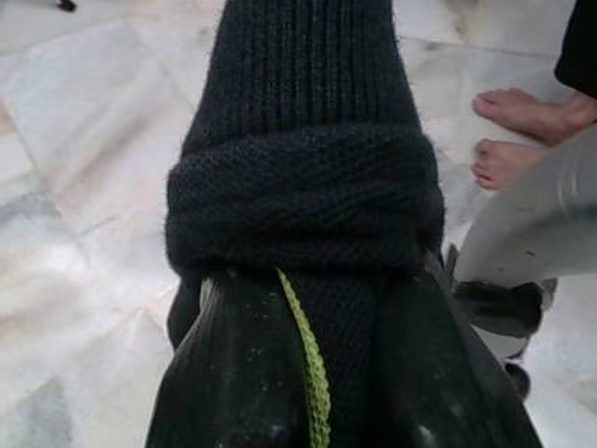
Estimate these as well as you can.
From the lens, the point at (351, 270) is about 72 mm away.
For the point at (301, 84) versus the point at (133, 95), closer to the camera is the point at (301, 84).
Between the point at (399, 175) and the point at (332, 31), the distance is 23 mm.
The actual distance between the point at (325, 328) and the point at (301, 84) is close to 33 mm.
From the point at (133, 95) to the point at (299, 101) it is 1147 mm.
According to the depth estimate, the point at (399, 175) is 76 mm from the camera.
